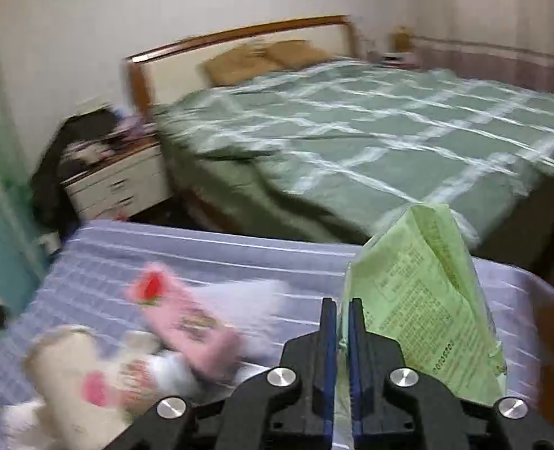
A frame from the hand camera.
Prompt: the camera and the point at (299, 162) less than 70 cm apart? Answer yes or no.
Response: no

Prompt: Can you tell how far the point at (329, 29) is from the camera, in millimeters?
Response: about 2618 mm

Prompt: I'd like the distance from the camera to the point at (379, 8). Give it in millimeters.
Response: about 2817 mm

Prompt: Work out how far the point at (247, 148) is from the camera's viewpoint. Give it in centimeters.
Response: about 125.9 cm

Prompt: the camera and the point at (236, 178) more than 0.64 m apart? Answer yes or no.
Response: yes

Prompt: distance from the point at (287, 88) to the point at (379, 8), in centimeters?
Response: about 172.4 cm

